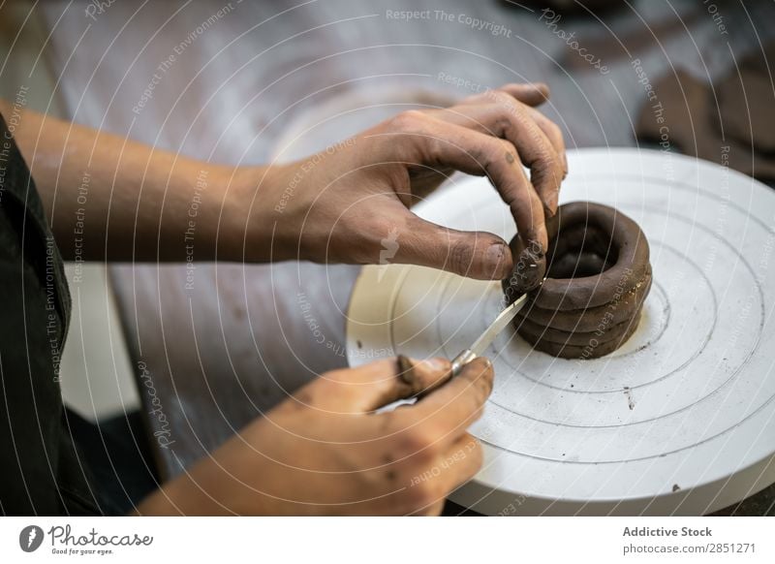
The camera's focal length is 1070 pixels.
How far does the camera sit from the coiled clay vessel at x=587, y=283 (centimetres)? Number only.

50

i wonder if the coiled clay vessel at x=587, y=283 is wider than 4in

No

